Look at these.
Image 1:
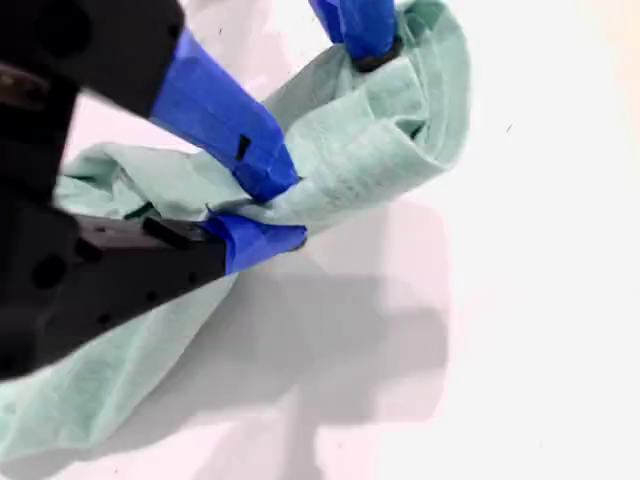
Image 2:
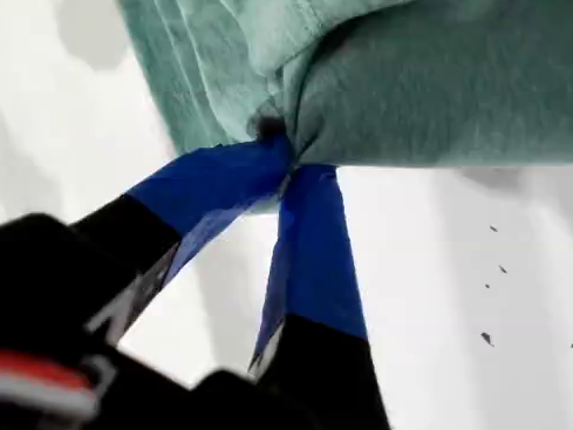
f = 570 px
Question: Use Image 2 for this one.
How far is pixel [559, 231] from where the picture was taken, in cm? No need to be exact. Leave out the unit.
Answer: 19

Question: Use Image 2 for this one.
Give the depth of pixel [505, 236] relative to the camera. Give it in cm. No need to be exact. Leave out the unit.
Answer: 20

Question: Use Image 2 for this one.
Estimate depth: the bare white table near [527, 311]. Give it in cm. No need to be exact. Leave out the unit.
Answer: 21

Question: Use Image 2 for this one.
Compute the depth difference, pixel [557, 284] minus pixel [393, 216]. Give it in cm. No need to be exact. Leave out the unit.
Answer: -4

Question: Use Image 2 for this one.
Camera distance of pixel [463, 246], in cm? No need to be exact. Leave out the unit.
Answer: 22

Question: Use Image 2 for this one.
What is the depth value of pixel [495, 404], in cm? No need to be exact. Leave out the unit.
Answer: 23

